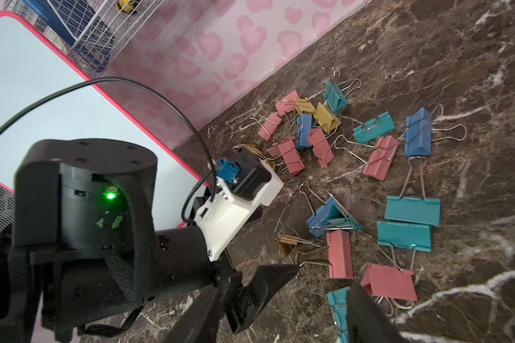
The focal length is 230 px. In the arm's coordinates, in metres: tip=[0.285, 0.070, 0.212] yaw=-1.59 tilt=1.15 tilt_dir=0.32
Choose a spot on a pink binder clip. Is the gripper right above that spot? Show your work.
Pink binder clip: at (323, 151)
Spot straight below the gripper: (400, 317)
Gap right in the picture ≈ -0.046 m
Gap up in the picture ≈ 0.192 m
Picture right, in the arm's axes = (cos(yaw), sin(yaw)) = (cos(-1.59), sin(-1.59)) = (-0.019, -1.000)
Picture up, in the arm's axes = (-sin(yaw), cos(yaw)) = (1.000, -0.019)
Move = gap right * picture right + gap up * picture up = -0.046 * (-0.019, -1.000) + 0.192 * (1.000, -0.019) = (0.193, 0.042) m
Goal = tip + move = (0.285, 0.070) + (0.193, 0.042) = (0.478, 0.112) m
Length of the move = sqrt(0.193^2 + 0.042^2) = 0.198 m
Lined up (within 0.02 m)? 0.198 >= 0.02, so no
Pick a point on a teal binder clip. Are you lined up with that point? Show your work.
Teal binder clip: at (377, 126)
Spot straight below the gripper: (400, 317)
Gap right in the picture ≈ 0.032 m (measured parallel to the ground, though from here the point appears left of the landing spot)
Gap up in the picture ≈ 0.201 m
Picture right, in the arm's axes = (cos(yaw), sin(yaw)) = (cos(-1.59), sin(-1.59)) = (-0.019, -1.000)
Picture up, in the arm's axes = (-sin(yaw), cos(yaw)) = (1.000, -0.019)
Move = gap right * picture right + gap up * picture up = 0.032 * (-0.019, -1.000) + 0.201 * (1.000, -0.019) = (0.200, -0.036) m
Goal = tip + move = (0.285, 0.070) + (0.200, -0.036) = (0.485, 0.034) m
Length of the move = sqrt(0.200^2 + (-0.036)^2) = 0.203 m
Lined up (within 0.02 m)? 0.203 >= 0.02, so no
